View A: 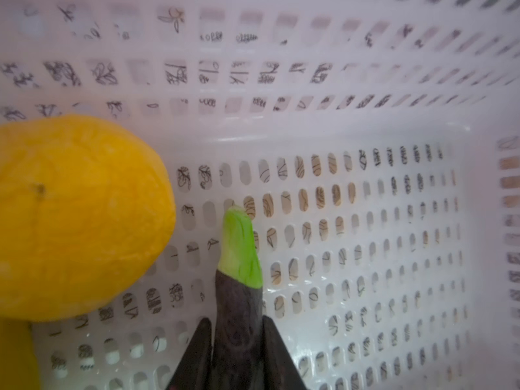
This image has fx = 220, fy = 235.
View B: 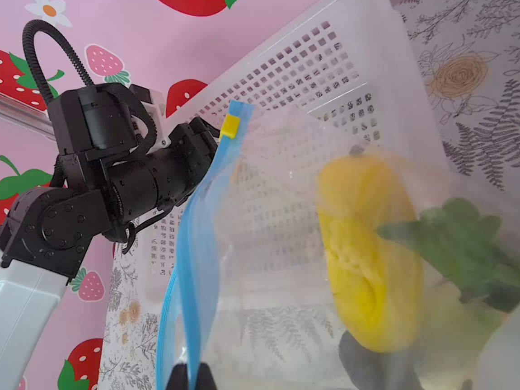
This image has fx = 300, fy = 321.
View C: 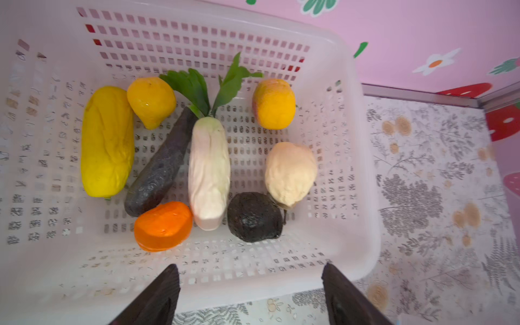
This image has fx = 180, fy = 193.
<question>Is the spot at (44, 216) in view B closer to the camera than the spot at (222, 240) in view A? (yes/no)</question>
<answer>no</answer>
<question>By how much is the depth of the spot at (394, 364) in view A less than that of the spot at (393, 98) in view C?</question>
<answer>248 millimetres</answer>
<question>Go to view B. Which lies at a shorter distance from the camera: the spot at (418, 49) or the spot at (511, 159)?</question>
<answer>the spot at (511, 159)</answer>
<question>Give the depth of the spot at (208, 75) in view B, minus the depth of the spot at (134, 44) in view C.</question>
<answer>340 millimetres</answer>
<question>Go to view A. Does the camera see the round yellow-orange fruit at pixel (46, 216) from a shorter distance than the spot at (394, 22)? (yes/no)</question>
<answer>yes</answer>
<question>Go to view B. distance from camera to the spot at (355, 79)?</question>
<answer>388 millimetres</answer>
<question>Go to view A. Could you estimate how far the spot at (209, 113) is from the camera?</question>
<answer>87 millimetres</answer>
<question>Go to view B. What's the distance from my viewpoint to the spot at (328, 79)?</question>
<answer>390 millimetres</answer>
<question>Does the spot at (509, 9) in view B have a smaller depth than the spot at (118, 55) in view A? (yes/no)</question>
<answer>no</answer>
